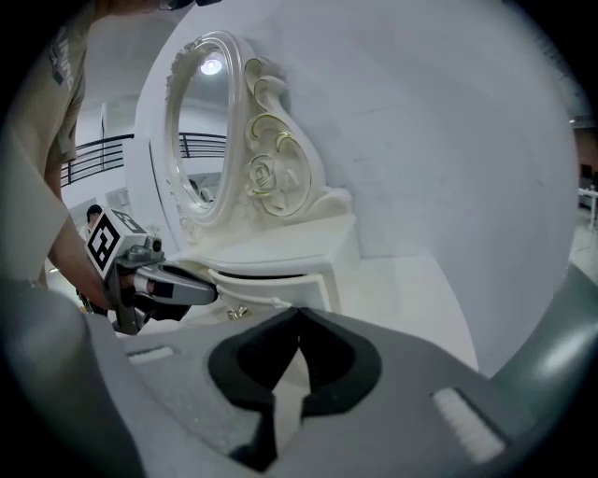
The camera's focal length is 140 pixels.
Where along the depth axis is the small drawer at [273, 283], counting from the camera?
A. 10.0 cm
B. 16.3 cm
A.
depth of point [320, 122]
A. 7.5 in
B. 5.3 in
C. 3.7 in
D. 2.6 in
A.
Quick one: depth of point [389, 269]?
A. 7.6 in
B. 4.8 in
A.
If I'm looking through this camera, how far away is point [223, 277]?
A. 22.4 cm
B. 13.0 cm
B.
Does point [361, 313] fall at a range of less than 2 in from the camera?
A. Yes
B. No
B.
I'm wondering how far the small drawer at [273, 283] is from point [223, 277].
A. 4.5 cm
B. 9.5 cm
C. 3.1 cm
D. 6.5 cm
D.
